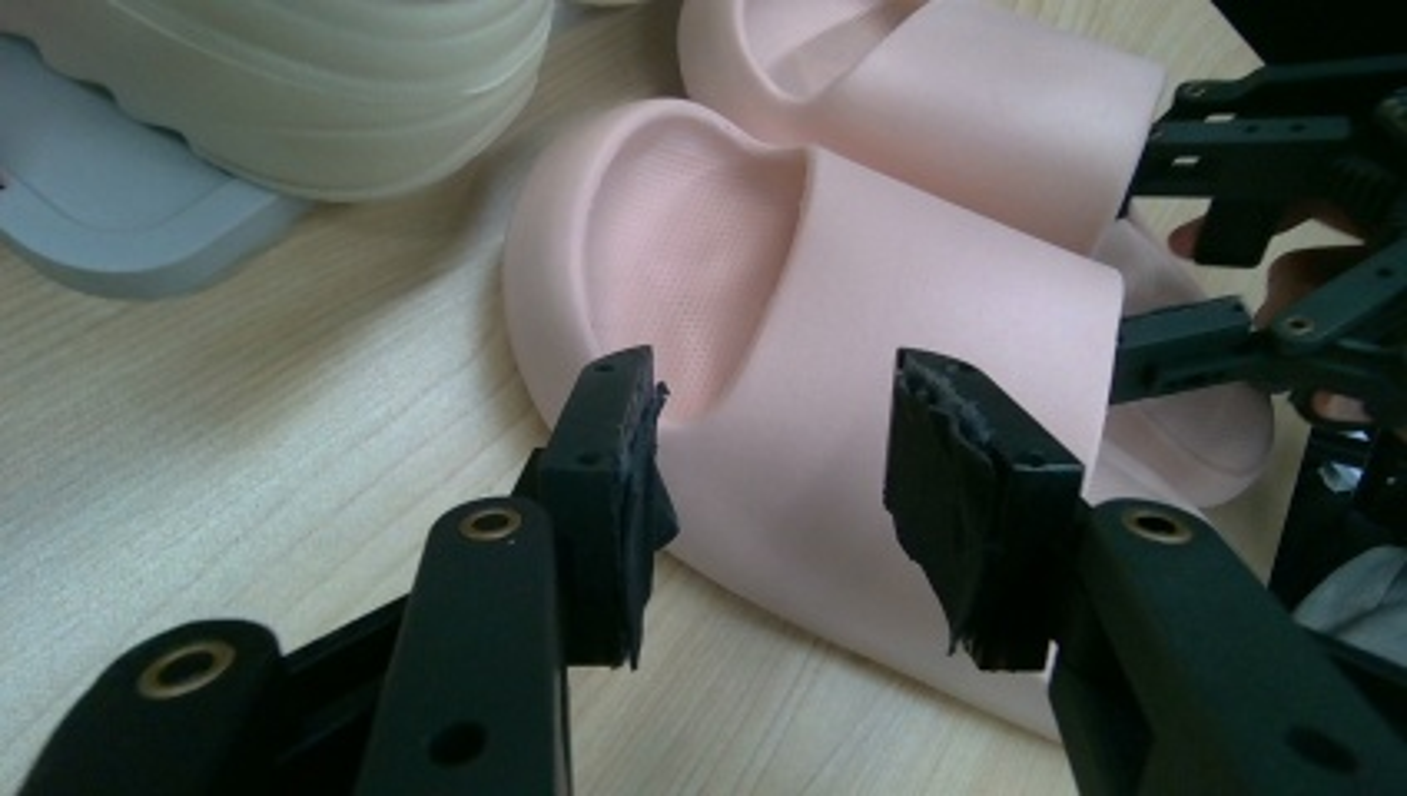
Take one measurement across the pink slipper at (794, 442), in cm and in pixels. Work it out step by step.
Actual size ≈ 10.4 cm
Opposite edges: (733, 590), (901, 185)
Size in the image = √((901 - 733)² + (590 - 185)²) = 438 px
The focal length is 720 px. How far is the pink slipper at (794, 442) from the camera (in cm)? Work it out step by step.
Depth = focal length · actual size / size in the image = 720 · 10.4 / 438 = 17.1 cm
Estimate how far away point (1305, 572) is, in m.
0.288
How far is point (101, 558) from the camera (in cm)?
13.6
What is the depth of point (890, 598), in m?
0.161
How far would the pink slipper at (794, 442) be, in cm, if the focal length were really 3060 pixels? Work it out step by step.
Depth = focal length · actual size / size in the image = 3060 · 10.4 / 438 = 72.7 cm
